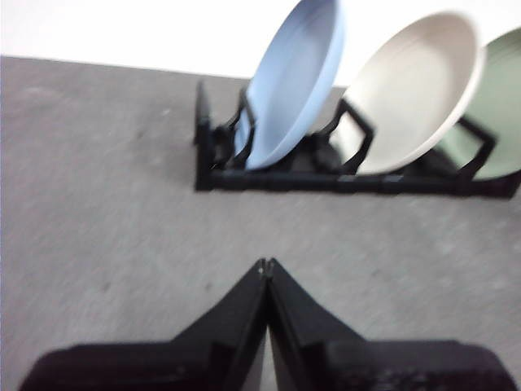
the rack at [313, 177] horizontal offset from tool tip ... 52mm right.
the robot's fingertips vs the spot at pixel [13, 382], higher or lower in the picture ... Higher.
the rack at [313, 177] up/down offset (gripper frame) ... 52mm down.
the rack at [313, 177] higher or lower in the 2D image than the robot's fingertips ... Higher.
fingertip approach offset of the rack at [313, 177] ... 278mm.
